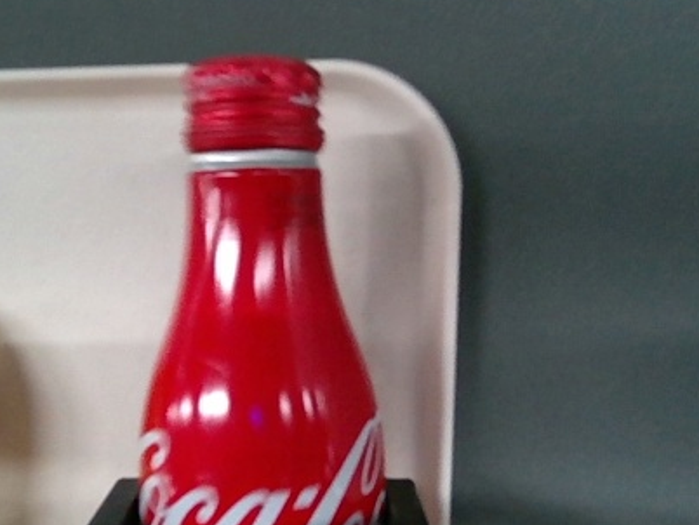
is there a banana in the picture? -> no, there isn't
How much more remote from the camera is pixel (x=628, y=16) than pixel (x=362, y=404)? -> About 6.1 cm.
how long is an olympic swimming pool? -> an olympic swimming pool is 50 meters long.
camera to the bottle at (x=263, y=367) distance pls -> About 11.8 cm.
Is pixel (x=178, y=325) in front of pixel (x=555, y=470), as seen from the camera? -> Yes.
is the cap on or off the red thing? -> it's on
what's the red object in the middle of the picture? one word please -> bottle
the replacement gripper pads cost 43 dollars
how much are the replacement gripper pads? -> 43 dollars
